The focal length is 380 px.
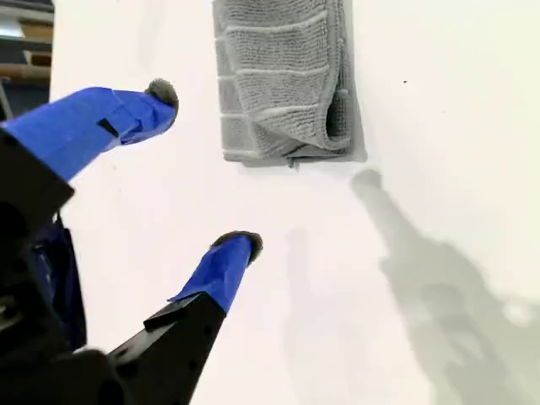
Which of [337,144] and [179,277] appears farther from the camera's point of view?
[179,277]

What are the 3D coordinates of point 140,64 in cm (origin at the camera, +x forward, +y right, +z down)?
(36.8, -12.7, -13.2)

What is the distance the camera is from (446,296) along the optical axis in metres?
0.19

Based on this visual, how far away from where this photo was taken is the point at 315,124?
20.2 centimetres

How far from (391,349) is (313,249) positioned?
73mm

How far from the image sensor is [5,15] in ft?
5.50

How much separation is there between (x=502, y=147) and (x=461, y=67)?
39 mm

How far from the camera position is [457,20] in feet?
0.55

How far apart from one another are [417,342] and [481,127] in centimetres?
11.6

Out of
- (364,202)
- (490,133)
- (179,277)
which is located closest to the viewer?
(490,133)

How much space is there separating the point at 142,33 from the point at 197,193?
0.17 m

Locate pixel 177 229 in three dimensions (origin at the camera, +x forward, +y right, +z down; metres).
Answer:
(0.351, -0.088, 0.026)

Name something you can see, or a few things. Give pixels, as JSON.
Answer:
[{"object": "towel", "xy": [278, 77]}]

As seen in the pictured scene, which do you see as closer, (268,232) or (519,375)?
(519,375)

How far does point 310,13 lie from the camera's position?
0.20 m

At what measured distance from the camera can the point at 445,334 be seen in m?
0.19

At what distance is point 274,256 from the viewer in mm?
270

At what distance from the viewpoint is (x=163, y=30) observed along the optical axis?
0.33 meters
